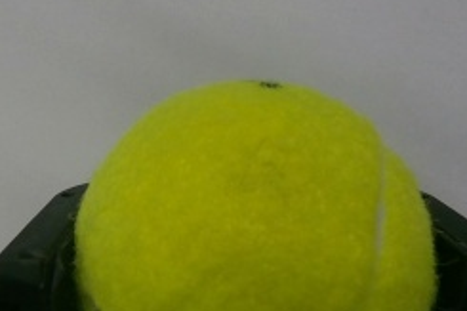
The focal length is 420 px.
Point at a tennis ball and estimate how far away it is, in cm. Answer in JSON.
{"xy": [258, 279], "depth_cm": 5.9}
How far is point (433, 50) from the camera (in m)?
0.141
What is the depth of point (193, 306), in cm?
6.0
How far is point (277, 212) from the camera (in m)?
0.061
